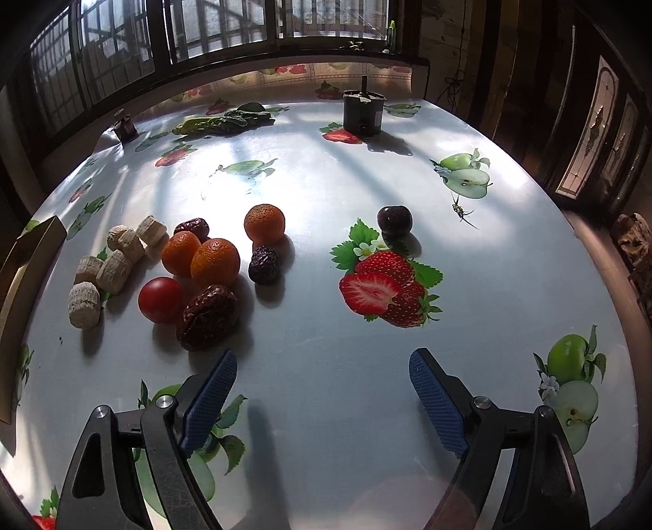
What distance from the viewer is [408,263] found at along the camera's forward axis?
0.174 m

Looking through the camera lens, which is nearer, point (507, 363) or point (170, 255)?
point (507, 363)

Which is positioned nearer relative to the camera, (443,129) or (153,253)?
(153,253)

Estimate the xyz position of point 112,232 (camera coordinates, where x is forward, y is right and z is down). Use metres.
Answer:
(0.169, -0.196, -0.046)

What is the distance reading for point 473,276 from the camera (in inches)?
6.54

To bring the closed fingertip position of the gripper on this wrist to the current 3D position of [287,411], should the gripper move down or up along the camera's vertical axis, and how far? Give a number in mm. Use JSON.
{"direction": "down", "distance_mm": 32}

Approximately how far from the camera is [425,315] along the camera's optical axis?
0.149 m

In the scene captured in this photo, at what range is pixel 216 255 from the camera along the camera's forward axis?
0.144 m

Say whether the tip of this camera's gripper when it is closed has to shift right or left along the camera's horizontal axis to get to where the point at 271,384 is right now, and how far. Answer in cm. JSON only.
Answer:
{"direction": "left", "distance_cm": 2.9}

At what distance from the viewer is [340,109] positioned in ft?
1.306

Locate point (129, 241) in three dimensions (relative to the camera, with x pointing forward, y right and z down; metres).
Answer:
(0.165, -0.165, -0.034)

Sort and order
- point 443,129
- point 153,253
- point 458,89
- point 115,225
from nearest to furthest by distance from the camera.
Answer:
point 153,253 < point 115,225 < point 443,129 < point 458,89

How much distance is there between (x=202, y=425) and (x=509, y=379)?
0.560 feet

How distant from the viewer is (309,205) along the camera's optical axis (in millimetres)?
214

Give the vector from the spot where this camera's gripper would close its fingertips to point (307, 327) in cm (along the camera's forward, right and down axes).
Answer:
(1.9, -1.0, -0.9)

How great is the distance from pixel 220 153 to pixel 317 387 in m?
0.320

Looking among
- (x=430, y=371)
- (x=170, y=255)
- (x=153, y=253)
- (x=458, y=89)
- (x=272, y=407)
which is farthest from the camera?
(x=458, y=89)

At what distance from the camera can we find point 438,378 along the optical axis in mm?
85

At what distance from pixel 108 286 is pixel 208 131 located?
1.122 feet

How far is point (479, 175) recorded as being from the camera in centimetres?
23.3

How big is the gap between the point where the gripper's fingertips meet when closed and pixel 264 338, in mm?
38

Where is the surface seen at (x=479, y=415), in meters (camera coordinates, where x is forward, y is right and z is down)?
(0.061, 0.051, 0.044)

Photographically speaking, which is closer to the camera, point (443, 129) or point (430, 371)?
point (430, 371)

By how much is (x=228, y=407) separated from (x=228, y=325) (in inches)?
1.90

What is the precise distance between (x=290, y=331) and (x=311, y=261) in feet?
0.178

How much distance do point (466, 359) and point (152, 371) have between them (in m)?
0.200

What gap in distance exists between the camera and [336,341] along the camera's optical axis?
142 mm
